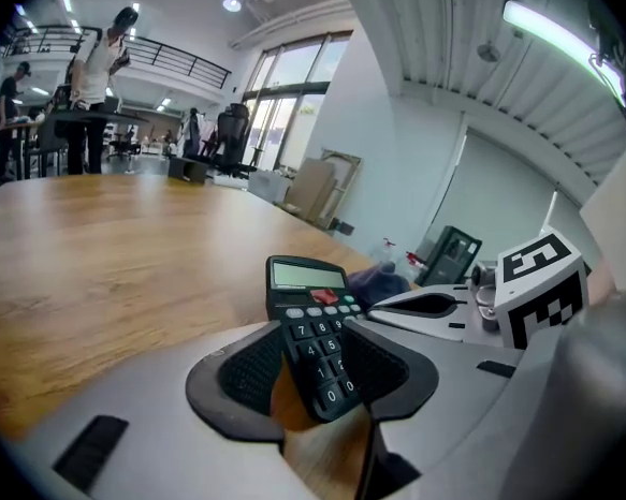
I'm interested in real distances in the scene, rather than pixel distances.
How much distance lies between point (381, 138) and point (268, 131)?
2835 millimetres

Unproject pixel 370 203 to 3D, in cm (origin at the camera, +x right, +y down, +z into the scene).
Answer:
(86.2, -68.8, 227.4)

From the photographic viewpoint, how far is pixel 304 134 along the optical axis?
2946 mm

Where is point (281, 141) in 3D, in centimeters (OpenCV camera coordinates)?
(-69.9, -245.2, 317.4)

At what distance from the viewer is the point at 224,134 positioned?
4.955 ft

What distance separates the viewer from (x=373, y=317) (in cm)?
16.0

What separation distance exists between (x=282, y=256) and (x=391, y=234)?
7.721 feet

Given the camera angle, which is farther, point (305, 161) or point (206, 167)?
point (305, 161)

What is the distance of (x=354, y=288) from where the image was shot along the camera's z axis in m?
0.23

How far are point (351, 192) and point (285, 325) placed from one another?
253.3cm

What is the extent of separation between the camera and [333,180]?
233.8 cm

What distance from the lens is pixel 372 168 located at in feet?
7.10

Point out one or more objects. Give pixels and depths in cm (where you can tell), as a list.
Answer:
- tall white wall (392, 152): 196.9 cm
- bright strip light (558, 34)

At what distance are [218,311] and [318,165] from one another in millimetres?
2697

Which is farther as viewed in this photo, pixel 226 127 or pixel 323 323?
pixel 226 127

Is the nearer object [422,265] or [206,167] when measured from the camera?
[206,167]

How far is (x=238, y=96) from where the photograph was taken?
11.106 ft

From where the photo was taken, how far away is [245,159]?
3.89 meters
